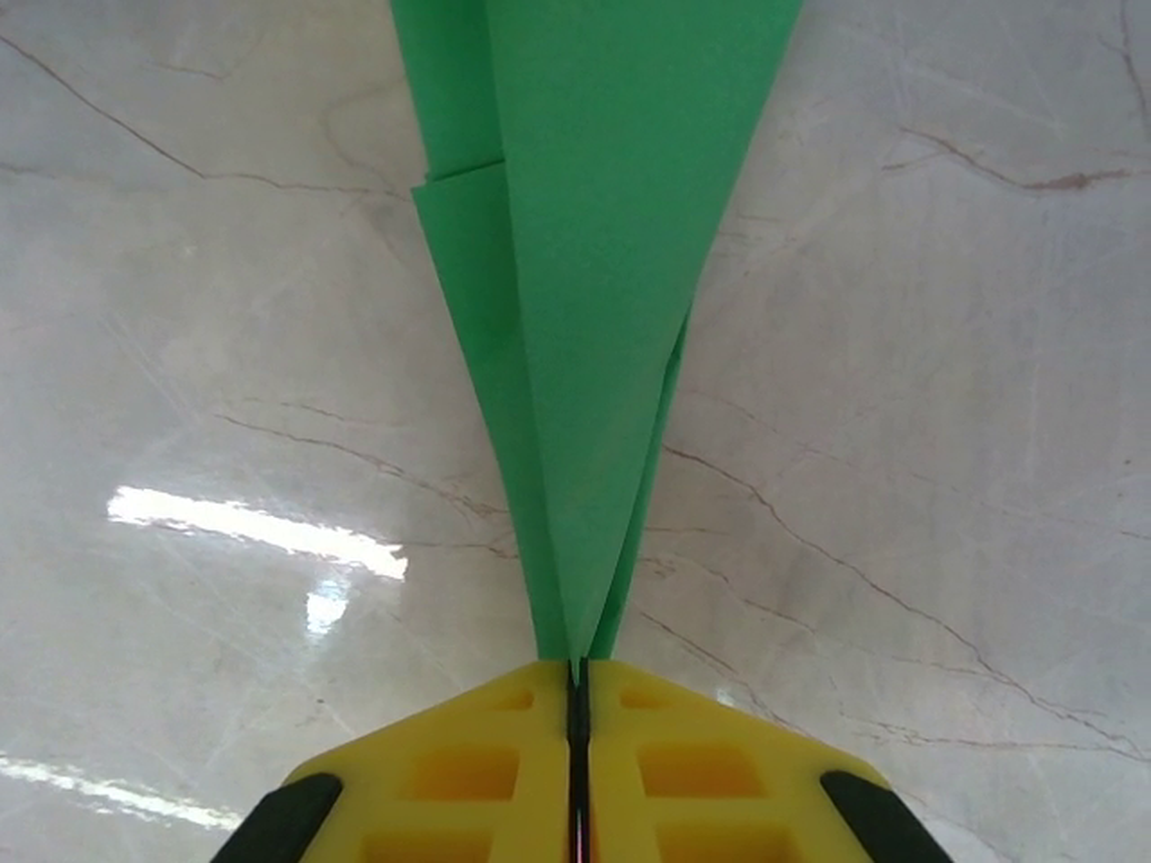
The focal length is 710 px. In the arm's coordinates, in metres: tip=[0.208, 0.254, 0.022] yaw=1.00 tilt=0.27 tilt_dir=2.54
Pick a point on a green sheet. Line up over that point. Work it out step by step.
Green sheet: at (617, 108)
Spot straight below the gripper: (577, 652)
Error right in the image ≈ 0.005 m
Error up in the image ≈ 0.073 m
Image right, in the arm's axes = (cos(yaw), sin(yaw)) = (cos(1.00), sin(1.00)) = (0.540, 0.841)
Image up, in the arm's axes = (-sin(yaw), cos(yaw)) = (-0.841, 0.540)
Move = error right × image right + error up × image up = 0.005 × (0.540, 0.841) + 0.073 × (-0.841, 0.540) = (-0.059, 0.044) m
Target = tip + move = (0.208, 0.254) + (-0.059, 0.044) = (0.149, 0.298) m
Length of the move = √((-0.059)² + 0.044²) = 0.074 m
Already lined up (within 0.02 m)? 0.074 ≥ 0.02, so no
